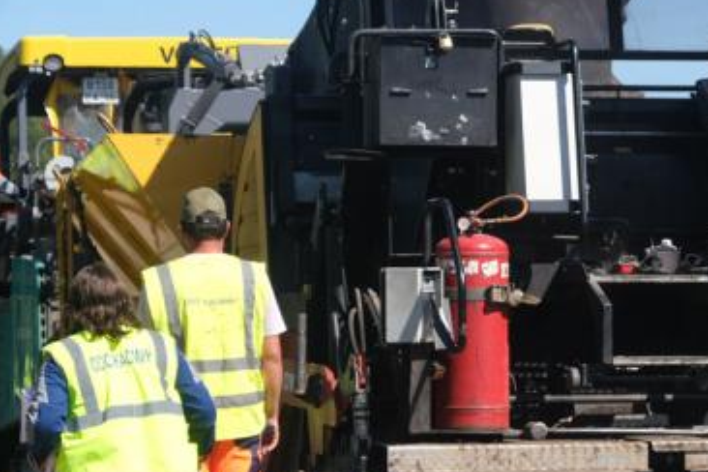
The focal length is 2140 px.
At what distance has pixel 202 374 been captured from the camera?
7373mm

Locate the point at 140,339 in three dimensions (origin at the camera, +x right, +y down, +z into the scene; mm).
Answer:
(-665, 323, 6723)

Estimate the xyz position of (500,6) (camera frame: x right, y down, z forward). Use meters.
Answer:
(0.58, -0.92, 8.55)

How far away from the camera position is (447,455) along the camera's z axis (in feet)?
24.2

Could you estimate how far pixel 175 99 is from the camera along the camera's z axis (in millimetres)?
11271

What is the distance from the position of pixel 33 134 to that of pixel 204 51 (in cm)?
428

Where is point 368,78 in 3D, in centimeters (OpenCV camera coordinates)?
(5, -59, 804)

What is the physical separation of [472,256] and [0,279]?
7583 millimetres

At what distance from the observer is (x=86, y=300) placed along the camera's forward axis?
668 cm

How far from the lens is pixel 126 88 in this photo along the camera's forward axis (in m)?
15.0

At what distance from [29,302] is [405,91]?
4.70m

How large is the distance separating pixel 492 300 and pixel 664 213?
1146 millimetres

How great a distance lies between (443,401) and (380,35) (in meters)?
1.37

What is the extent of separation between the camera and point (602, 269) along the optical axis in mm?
8255

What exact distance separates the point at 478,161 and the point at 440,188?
8.1 inches

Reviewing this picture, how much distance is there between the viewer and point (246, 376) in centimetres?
741

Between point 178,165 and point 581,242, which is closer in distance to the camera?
point 581,242

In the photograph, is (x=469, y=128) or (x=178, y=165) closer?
(x=469, y=128)

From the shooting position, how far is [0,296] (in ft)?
48.5

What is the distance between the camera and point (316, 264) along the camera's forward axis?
28.2 ft

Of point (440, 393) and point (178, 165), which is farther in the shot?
point (178, 165)
